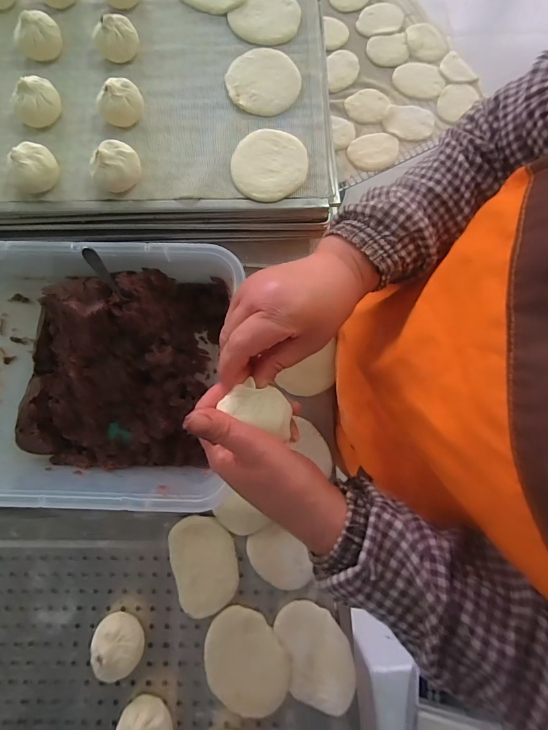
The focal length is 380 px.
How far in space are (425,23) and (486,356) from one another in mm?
911

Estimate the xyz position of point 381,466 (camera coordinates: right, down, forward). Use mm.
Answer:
(92, 80, 381)

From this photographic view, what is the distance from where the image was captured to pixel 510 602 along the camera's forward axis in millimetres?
279

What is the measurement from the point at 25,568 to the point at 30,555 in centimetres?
1.5

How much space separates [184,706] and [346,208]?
56.0 cm

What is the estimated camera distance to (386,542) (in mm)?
279

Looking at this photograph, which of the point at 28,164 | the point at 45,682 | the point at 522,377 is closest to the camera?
the point at 522,377

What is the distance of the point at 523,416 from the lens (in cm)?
19.9

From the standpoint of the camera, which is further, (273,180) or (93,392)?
(93,392)

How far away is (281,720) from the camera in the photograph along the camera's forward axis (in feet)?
1.67

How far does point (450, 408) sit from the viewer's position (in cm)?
24.5

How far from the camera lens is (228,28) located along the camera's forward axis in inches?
16.39

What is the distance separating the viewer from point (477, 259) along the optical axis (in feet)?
0.75

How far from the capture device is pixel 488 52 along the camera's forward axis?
161.3cm

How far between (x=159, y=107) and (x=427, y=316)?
411 millimetres

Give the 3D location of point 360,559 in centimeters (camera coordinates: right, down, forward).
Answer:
(4.8, 11.0, 26.9)

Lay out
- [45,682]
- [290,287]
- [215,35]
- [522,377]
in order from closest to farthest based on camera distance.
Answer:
1. [522,377]
2. [290,287]
3. [215,35]
4. [45,682]

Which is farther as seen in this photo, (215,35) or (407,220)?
(215,35)

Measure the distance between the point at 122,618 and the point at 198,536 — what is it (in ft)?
0.38

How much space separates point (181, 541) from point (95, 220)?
15.67 inches

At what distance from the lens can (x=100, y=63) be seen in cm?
40.1

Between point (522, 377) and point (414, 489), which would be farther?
point (414, 489)

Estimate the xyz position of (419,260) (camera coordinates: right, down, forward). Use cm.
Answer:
(11.3, -8.9, 30.2)
